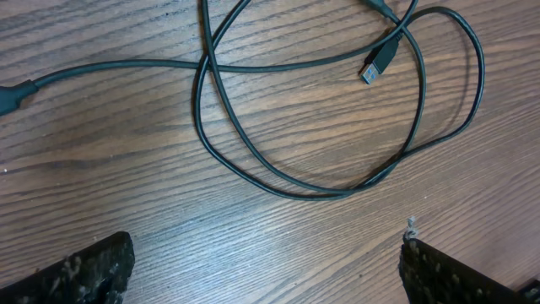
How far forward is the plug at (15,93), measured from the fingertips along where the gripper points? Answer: 7.8 cm forward.
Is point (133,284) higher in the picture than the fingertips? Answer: No.
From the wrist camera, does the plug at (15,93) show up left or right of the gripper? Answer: Left for the plug at (15,93).
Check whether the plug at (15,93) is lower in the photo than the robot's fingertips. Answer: No.
